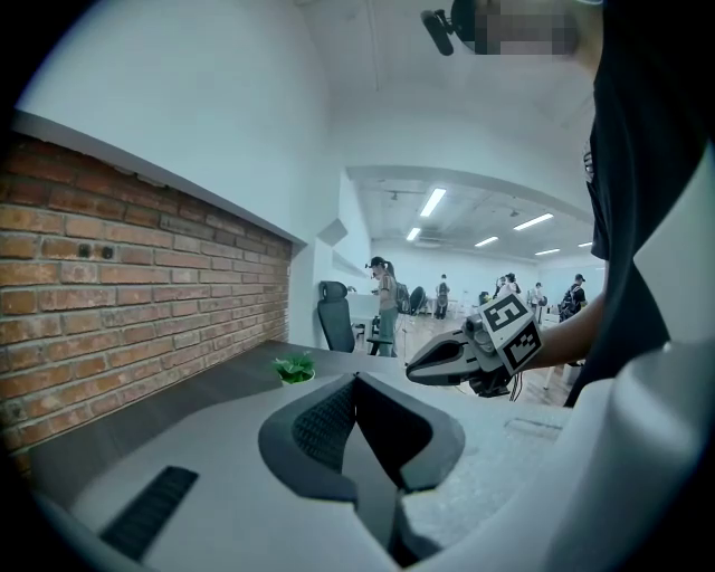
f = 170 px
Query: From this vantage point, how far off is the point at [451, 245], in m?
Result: 4.836 meters
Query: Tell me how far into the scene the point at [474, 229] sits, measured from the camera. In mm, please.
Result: 4598 millimeters
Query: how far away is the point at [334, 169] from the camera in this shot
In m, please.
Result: 1.173 meters
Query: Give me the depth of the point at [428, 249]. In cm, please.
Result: 494.0 centimeters
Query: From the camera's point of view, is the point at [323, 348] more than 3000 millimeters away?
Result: No
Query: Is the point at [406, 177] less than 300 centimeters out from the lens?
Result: Yes
